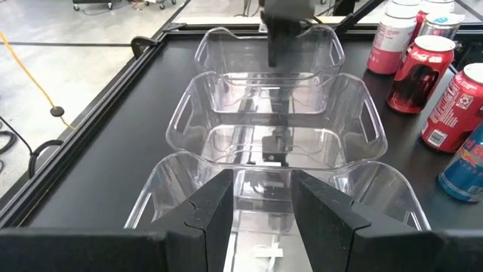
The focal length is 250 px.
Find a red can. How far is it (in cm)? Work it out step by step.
Location: (414, 72)
Endpoints: (403, 64), (437, 82)
Span in the image = sqrt((437 - 403)**2 + (82 - 64)**2) = 38 px
True span ~ 5.8 cm
Distance = focal length * true span / span in the image = 250 * 5.8 / 38 = 38.2 cm
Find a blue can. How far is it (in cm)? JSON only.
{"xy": [461, 163], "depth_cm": 29.8}
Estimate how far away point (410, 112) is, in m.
0.43
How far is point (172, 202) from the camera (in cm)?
27.8
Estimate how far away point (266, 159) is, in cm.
38.5
